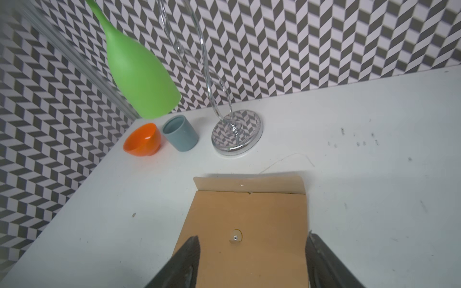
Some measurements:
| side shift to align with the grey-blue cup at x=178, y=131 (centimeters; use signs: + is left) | 16.7 |
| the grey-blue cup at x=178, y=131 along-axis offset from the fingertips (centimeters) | 33.7 |
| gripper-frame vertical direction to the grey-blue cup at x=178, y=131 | down |
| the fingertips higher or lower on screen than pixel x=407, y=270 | higher |
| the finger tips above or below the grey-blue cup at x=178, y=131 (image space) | below |
